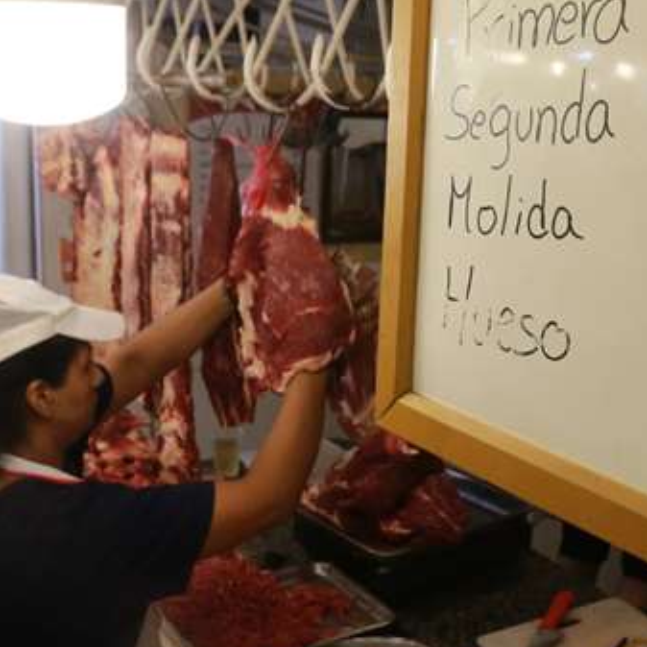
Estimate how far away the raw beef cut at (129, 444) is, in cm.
259.2
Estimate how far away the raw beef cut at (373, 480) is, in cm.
240.8
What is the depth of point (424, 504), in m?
2.41
